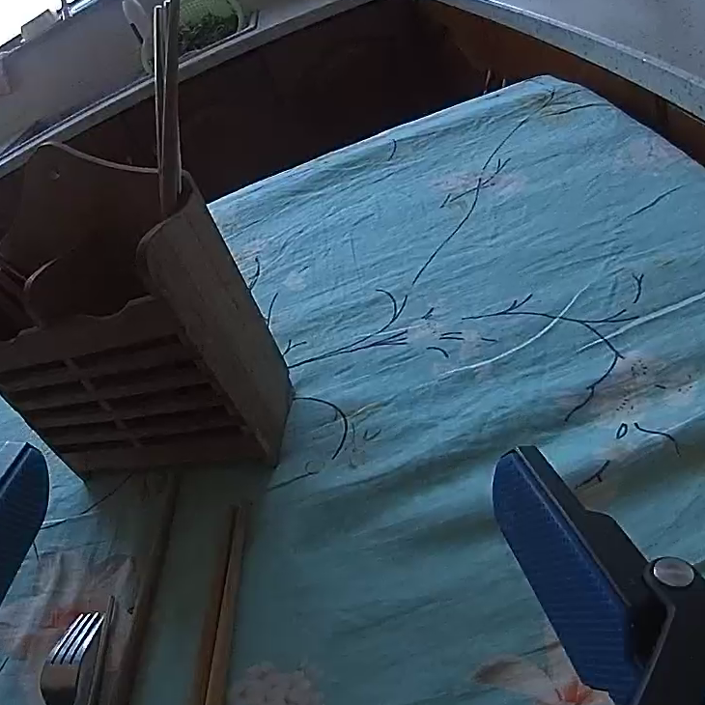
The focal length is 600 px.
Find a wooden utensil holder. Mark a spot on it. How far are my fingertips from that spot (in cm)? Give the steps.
Where the fingertips would meet: at (269, 446), depth: about 12.9 cm
Wooden utensil holder: at (175, 377), depth: about 26.3 cm
Forward = object depth - fingertip depth = 26.3 - 12.9 = 13.4 cm
Right of the fingertips: about -4.1 cm
Down from the fingertips: about 0.6 cm
Straight-line distance = sqrt(forward^2 + right^2 + down^2) = sqrt(13.4^2 + (-4.1)^2 + 0.6^2) = 14.0 cm
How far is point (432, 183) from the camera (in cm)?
44.5
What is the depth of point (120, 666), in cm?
21.9
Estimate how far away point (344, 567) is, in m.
0.22
